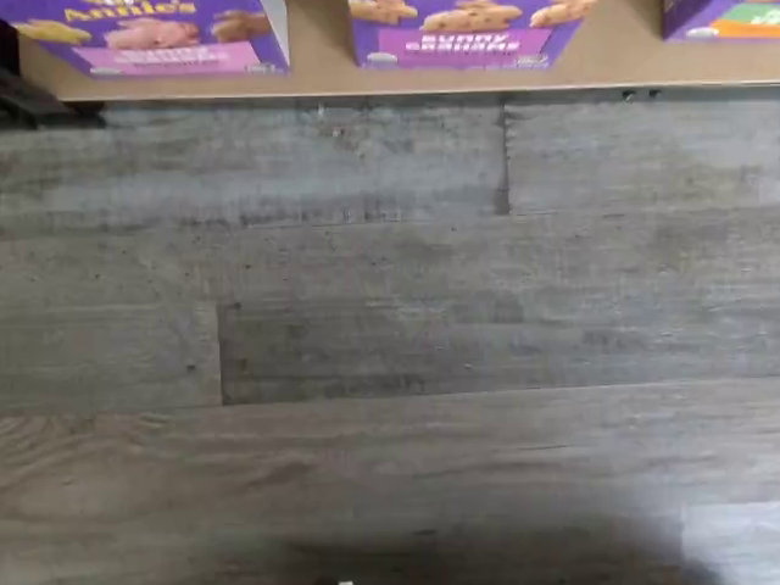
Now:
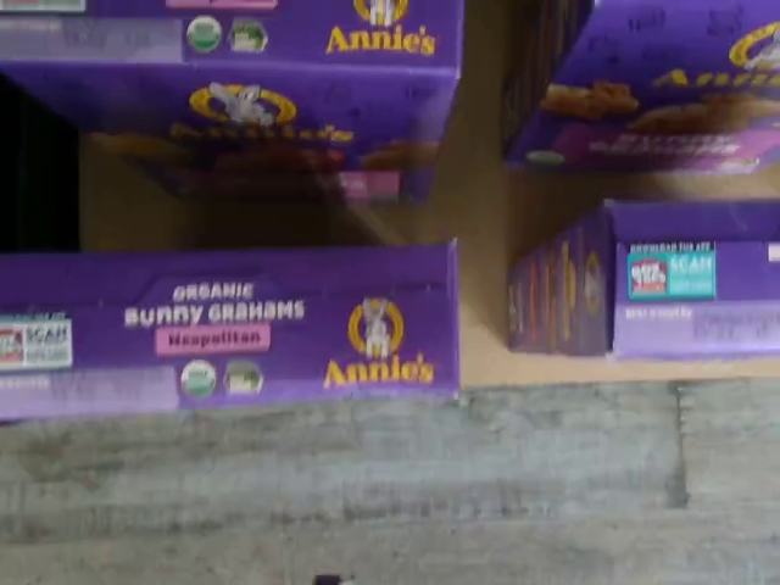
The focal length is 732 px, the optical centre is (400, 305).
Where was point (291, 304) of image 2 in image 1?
out of view
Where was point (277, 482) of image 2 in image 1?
[186, 194]
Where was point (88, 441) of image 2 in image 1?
[32, 161]
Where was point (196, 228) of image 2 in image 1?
out of view
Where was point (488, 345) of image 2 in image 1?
[340, 60]
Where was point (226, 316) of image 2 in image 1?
out of view
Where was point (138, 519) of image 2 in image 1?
[75, 222]
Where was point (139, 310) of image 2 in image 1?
out of view
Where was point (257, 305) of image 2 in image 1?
out of view
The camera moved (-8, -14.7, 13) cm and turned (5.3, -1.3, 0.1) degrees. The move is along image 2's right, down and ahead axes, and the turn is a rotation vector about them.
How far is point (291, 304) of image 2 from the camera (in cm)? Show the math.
Same point in image 1: out of view, so can't triangulate
Estimated depth ≈ 20.6 cm
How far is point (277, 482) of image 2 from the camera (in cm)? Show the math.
Same point in image 1: (186, 194)
Lens distortion: small
With the camera's turn undone = (186, 194) rotated by (-5.3, 1.3, -0.1) degrees = (206, 263)
Parallax in y = 263 - 482 = -219 px
Pixels from centre = 263 - 305 = -42 px
Depth = (focal length · move down - pixels from centre · move ahead) / parallax = (732 · (-14.7) - (-42) · 13) / (-219) = (-10760.4 - (-546)) / (-219) = -10214.4 / (-219) = 46.6 cm
